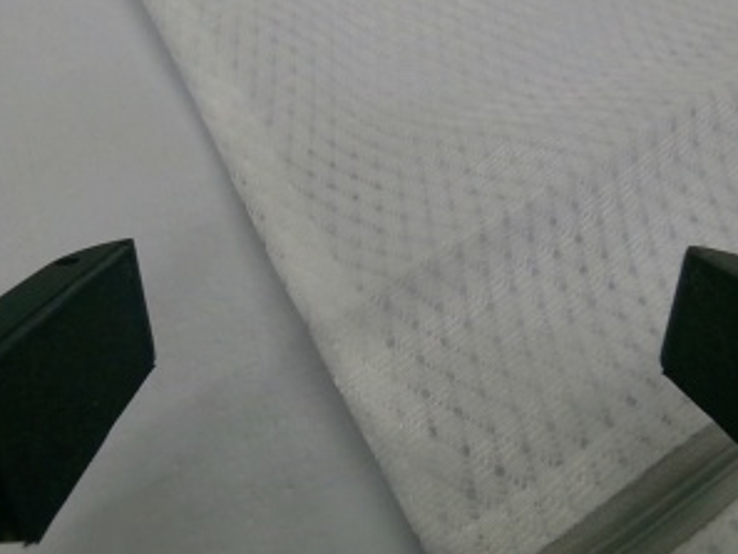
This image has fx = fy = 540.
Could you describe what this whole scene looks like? A white mesh-like fabric with a pattern of small holes lies on a plain, pale grey surface. Two dark gripper jaws reach in from the left and right edges, and a greyish strip crosses the fabric at the lower right.
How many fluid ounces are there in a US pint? There are 16 US fluid ounces in a US pint.
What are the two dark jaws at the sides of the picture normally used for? Gripping and picking things up
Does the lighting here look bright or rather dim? Rather dim and flat
Find the depth of the surface at (555,222). 13.7 centimetres.
distance camera the point at pixel (649,505) 11.0 centimetres.
